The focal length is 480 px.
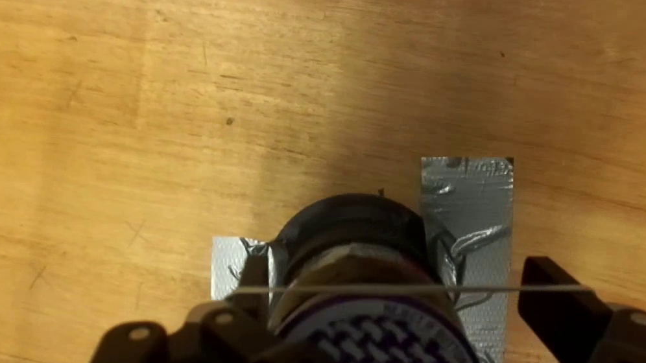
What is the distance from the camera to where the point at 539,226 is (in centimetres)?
25.5

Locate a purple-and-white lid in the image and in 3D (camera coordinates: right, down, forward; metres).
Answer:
(390,341), at (0.019, 0.046, 0.135)

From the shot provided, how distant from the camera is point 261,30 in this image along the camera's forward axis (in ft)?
0.839

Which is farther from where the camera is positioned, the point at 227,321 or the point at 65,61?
the point at 65,61

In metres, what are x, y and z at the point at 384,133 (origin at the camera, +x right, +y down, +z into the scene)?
(0.032, -0.025, 0.256)

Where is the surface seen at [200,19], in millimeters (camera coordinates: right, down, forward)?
(-66, -87, 257)

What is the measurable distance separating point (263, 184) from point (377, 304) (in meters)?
0.140

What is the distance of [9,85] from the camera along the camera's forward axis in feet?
0.871

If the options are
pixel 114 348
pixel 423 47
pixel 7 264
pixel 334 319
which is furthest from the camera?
pixel 7 264

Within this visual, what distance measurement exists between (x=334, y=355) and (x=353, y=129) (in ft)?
0.476

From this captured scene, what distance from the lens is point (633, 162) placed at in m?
0.250

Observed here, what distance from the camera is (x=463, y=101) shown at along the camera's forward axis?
25.2 centimetres

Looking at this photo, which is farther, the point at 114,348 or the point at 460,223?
the point at 460,223

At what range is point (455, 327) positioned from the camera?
13.6cm

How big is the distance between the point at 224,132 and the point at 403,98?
0.097m

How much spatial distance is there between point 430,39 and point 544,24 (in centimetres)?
5.7

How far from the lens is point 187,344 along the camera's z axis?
109mm

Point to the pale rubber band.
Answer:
(392,289)

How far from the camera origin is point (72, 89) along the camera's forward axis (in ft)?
0.865
